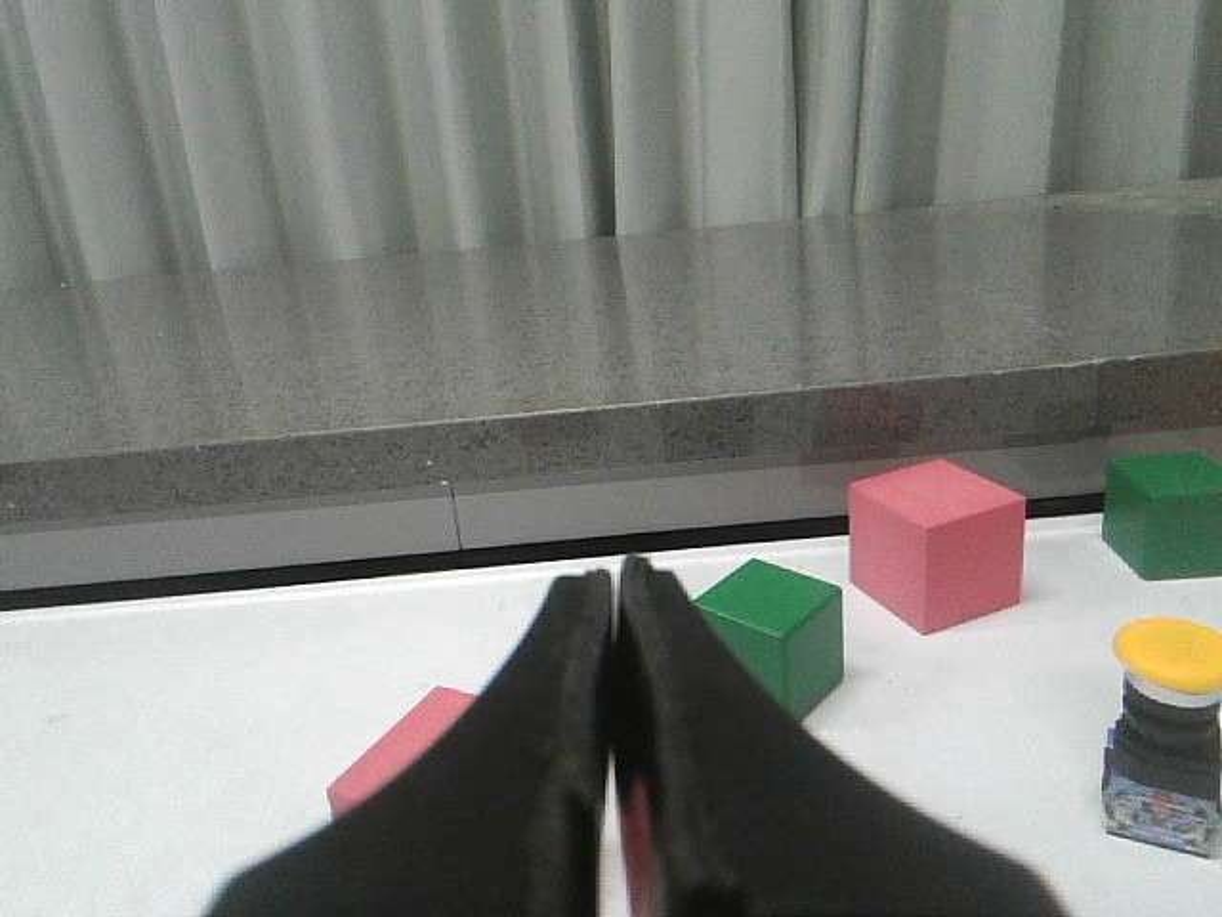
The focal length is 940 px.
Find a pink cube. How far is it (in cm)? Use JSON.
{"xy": [936, 530], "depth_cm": 44.3}
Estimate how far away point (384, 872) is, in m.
0.06
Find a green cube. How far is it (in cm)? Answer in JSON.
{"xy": [778, 619], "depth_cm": 39.6}
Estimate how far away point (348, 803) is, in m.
0.30
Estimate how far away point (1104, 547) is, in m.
0.52
